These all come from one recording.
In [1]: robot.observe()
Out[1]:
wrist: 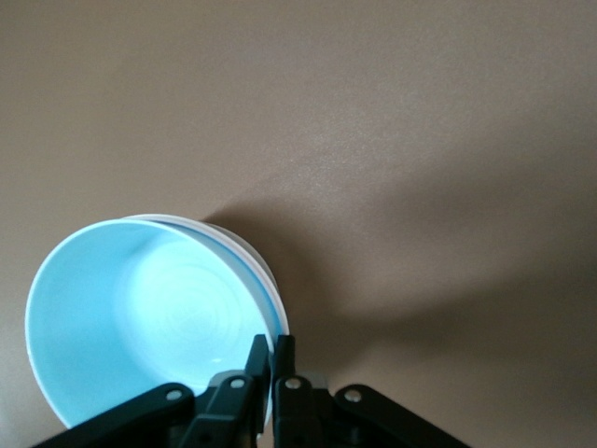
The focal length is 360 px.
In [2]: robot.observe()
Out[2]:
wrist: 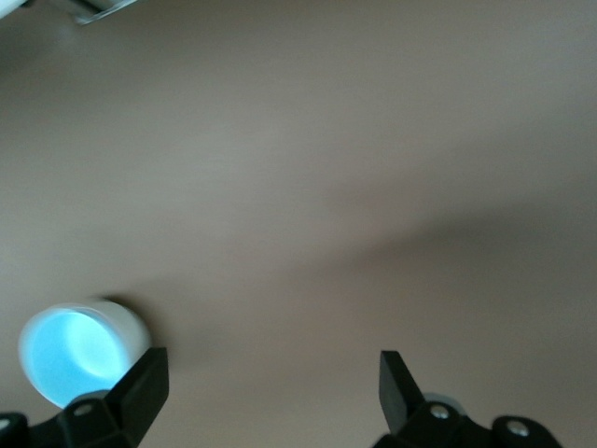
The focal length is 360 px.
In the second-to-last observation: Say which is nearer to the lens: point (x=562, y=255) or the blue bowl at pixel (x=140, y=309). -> point (x=562, y=255)
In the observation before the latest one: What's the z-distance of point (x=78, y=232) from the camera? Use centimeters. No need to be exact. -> about 15 centimeters
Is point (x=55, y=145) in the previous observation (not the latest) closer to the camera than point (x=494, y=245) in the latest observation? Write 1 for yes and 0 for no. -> 1
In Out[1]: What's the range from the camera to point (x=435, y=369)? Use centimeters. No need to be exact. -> about 18 centimeters
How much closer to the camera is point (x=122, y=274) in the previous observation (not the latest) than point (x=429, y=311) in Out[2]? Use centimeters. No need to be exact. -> 20 centimeters
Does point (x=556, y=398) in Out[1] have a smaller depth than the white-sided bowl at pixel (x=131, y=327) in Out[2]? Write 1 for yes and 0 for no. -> 1
